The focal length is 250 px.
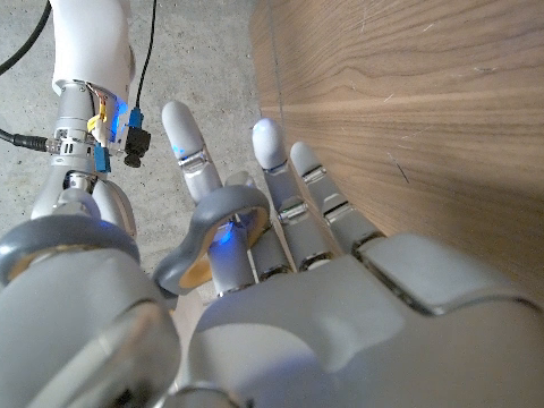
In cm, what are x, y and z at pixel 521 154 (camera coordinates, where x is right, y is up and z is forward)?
(14.0, 2.5, 16.2)

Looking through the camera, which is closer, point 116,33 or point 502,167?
point 502,167

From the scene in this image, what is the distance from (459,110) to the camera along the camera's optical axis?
0.629ft

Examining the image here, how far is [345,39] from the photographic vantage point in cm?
29.9

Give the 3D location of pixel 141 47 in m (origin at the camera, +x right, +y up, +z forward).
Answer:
(-0.354, 0.388, 0.650)

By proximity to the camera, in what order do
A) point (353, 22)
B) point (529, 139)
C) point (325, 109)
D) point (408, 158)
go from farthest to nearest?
point (325, 109) > point (353, 22) > point (408, 158) > point (529, 139)

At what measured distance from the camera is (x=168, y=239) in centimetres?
82.1

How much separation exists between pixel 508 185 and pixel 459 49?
8.6cm

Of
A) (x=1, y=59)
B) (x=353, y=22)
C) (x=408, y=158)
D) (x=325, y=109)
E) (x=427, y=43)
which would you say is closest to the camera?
(x=427, y=43)

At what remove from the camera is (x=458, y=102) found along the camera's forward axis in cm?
19.1

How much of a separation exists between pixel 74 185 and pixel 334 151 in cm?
32.3

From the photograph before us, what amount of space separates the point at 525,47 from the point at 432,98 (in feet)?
0.194

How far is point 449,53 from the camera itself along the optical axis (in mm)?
190

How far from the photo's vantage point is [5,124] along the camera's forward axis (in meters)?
0.613

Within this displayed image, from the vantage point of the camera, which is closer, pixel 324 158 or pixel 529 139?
pixel 529 139

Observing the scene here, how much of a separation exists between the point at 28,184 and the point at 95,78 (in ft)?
2.219

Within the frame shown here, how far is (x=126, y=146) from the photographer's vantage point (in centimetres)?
27.6

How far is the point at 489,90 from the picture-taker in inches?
6.75

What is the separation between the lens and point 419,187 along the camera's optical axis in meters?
0.238

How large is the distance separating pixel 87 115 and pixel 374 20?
0.293m

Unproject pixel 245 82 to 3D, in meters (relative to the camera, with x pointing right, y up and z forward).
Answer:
(-0.083, 0.329, 0.746)

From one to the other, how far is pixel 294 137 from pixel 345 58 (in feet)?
0.765

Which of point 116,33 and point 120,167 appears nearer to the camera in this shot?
point 116,33
